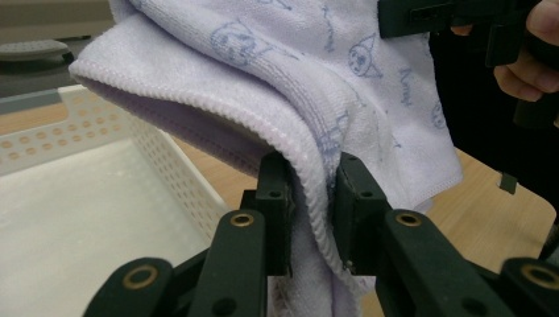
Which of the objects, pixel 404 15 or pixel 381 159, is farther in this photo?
pixel 404 15

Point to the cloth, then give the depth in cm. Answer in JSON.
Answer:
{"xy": [310, 119], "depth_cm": 8.8}

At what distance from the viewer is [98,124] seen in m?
0.351

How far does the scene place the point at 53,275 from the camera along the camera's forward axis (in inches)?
9.76

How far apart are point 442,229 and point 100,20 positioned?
1.461 metres

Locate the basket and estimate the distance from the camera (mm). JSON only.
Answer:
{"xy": [73, 218], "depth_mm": 289}

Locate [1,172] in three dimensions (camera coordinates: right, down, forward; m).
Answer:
(-0.303, 0.015, 0.310)

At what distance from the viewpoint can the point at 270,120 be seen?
8.3cm

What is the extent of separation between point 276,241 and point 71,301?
0.253 m

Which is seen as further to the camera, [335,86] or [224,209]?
[224,209]

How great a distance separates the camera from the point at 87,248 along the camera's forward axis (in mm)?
269

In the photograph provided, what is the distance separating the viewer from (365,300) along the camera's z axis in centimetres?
26.5

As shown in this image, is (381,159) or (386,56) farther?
(386,56)

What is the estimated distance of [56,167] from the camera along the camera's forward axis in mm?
333

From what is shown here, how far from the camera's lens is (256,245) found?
61 millimetres

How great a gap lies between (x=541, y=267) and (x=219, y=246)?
0.064 meters

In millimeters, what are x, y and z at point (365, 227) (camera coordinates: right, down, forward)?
(23, 18, 76)

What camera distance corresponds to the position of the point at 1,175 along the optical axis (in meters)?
0.311

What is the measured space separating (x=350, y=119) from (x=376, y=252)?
4.7 centimetres
